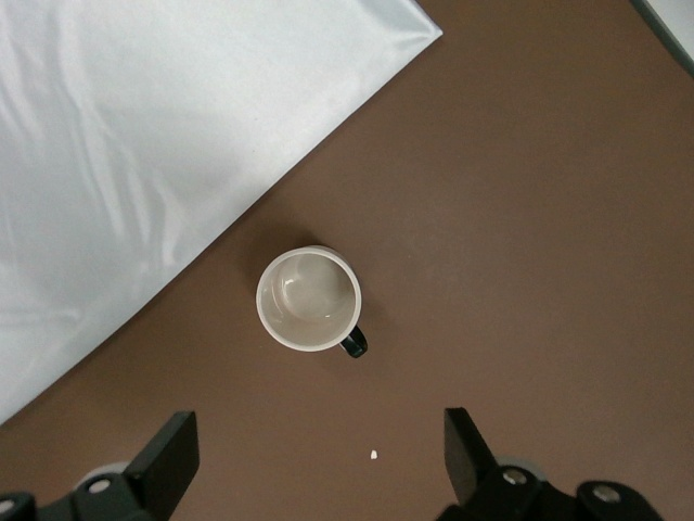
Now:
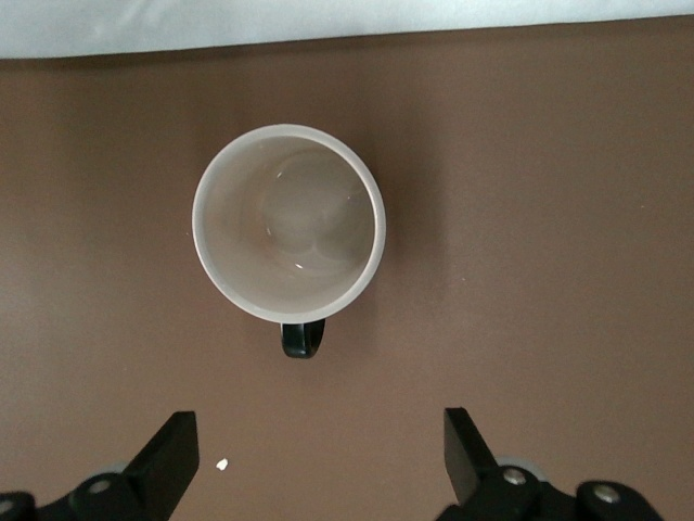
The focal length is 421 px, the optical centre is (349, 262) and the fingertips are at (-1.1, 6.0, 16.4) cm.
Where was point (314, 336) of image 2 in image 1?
[360, 338]
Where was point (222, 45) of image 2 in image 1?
[210, 244]
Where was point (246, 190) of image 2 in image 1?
[275, 300]
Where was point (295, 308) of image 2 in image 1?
[339, 331]
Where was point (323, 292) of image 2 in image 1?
[346, 316]
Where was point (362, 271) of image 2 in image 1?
[355, 295]
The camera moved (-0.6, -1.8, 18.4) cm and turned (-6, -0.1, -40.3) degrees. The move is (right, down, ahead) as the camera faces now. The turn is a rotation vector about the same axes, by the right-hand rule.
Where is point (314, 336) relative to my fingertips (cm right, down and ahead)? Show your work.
Same point in image 1: (360, 338)
Lens distortion: small
Corrected for the turn = (360, 338) rotated by (6, 0.1, 40.3) degrees = (324, 286)
Disparity in y = 286 − 336 = -50 px
Pixels from centre = 286 − 262 = 24 px
Depth = (focal length × move down − pixels from centre × move ahead) ÷ disparity = (421 × (-1.8) − 24 × 18.4) ÷ (-50) = (-757.8 − 441.6) ÷ (-50) = -1199.4 ÷ (-50) = 24.0 cm
Right of the camera = (x − centre x) × depth ÷ focal length = (314 − 349) × 24.0 ÷ 421 = -2.0 cm
Down from the camera = (y − centre y) × depth ÷ focal length = (336 − 262) × 24.0 ÷ 421 = 4.2 cm
Offset = (right, down, depth) − fingertips = (-2.0, 4.2, 24.0) − (-1.1, 6.0, 16.4) = (-0.9, -1.8, 7.6) cm
Between the fingers? no
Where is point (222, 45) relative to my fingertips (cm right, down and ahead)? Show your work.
Same point in image 1: (210, 244)
Lens distortion: small
Corrected for the turn = (210, 244) rotated by (6, 0.1, 40.3) degrees = (268, 115)
Disparity in y = 115 − 45 = 70 px
Pixels from centre = 115 − 262 = -147 px
Depth = (focal length × move down − pixels from centre × move ahead) ÷ disparity = (421 × (-1.8) − (-147) × 18.4) ÷ 70 = (-757.8 − (-2704.8)) ÷ 70 = 1947 ÷ 70 = 27.8 cm
Right of the camera = (x − centre x) × depth ÷ focal length = (222 − 349) × 27.8 ÷ 421 = -8.4 cm
Down from the camera = (y − centre y) × depth ÷ focal length = (45 − 262) × 27.8 ÷ 421 = -14.3 cm
Offset = (right, down, depth) − fingertips = (-8.4, -14.3, 27.8) − (-1.1, 6.0, 16.4) = (-7.3, -20.3, 11.4) cm
Between the fingers? no
